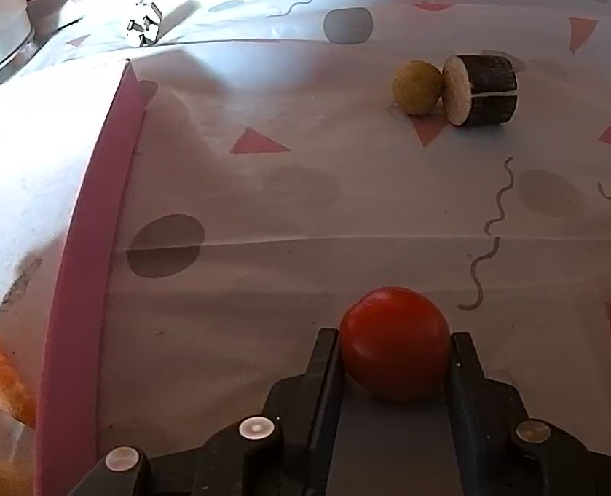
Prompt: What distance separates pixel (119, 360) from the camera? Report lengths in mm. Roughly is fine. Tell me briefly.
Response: 128 mm, roughly.

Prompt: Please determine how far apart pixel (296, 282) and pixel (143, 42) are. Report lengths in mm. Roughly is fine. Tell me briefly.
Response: 257 mm

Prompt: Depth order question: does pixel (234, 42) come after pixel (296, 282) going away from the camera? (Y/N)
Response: Y.

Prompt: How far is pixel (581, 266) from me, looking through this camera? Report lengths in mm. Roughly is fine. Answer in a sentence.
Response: That's 138 mm.

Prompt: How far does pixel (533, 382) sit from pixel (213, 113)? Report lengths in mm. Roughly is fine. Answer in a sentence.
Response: The distance is about 185 mm.

